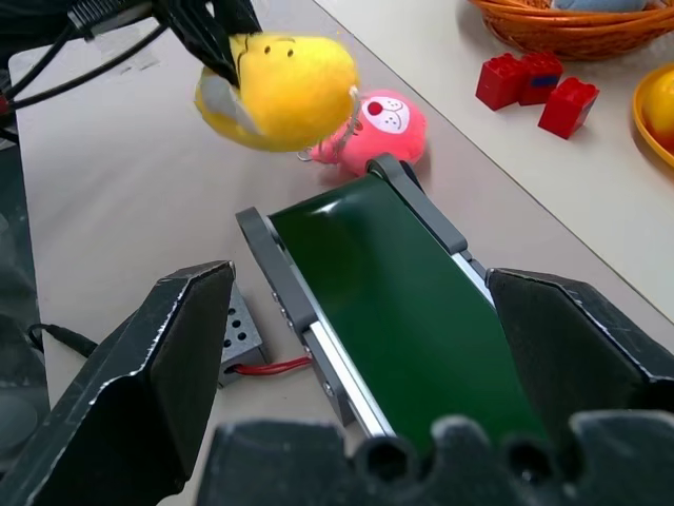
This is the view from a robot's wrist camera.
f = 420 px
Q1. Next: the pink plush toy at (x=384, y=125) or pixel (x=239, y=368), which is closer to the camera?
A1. I'd say pixel (x=239, y=368).

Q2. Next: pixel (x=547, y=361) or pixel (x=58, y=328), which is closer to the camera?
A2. I'd say pixel (x=547, y=361).

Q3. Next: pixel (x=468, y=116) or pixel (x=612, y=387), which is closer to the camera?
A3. I'd say pixel (x=612, y=387).

